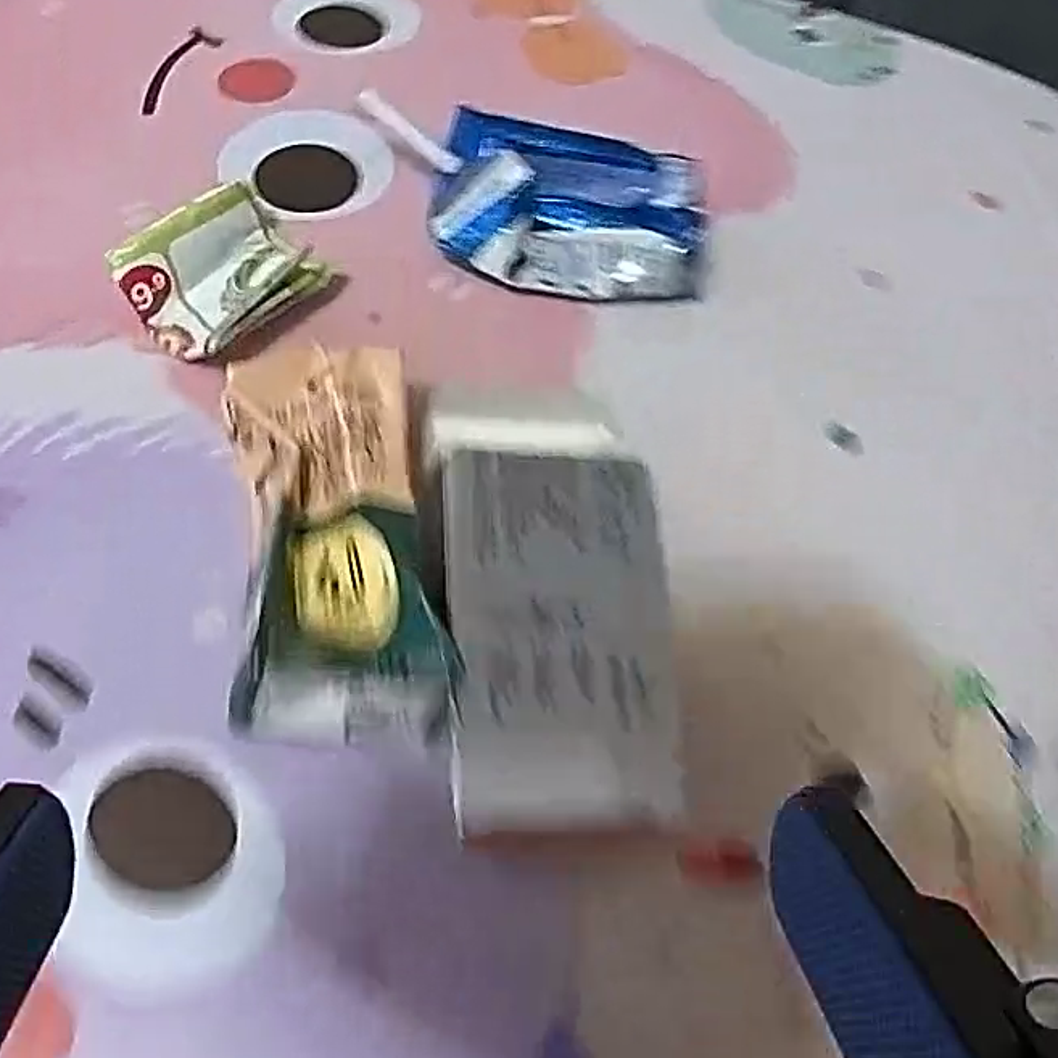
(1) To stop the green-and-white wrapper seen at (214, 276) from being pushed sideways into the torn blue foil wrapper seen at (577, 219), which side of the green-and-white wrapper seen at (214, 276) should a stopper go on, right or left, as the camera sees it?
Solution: right
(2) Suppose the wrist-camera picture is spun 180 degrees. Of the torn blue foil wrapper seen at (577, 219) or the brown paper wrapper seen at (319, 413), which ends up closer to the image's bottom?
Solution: the torn blue foil wrapper
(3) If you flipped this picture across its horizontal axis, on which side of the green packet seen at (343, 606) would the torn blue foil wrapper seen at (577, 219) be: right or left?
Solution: right
